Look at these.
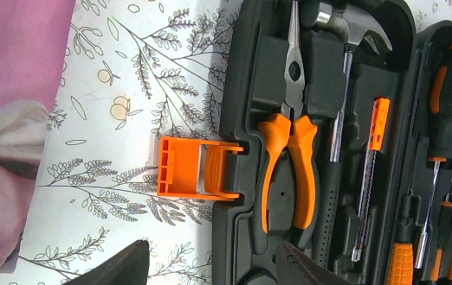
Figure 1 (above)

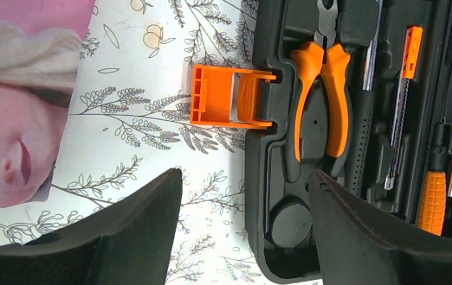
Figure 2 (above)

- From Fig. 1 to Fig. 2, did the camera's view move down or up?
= down
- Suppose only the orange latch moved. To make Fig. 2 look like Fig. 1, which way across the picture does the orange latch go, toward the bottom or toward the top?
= toward the bottom
